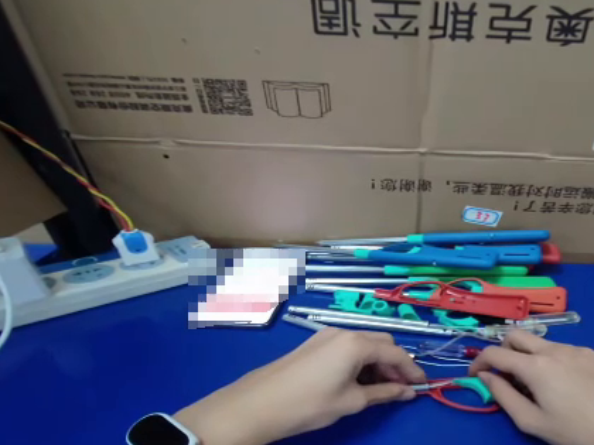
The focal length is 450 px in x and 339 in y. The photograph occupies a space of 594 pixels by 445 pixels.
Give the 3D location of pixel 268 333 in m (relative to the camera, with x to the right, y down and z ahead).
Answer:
(-0.025, 0.134, 0.421)

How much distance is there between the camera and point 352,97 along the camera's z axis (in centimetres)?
44.3

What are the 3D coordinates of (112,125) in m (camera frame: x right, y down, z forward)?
(-0.168, -0.120, 0.530)

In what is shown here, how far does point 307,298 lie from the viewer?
0.454 meters

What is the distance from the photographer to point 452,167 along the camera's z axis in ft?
1.508

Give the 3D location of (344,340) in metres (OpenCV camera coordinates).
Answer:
(0.029, 0.098, 0.280)

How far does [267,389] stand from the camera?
0.258 metres

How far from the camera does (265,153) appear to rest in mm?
505

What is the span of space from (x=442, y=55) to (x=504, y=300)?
0.298 meters

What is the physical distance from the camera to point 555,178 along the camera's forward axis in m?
0.435

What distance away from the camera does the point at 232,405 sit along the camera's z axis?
25.3 centimetres

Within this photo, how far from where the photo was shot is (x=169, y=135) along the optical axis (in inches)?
20.52

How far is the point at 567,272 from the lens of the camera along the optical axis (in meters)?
0.468

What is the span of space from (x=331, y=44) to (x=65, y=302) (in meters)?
0.379
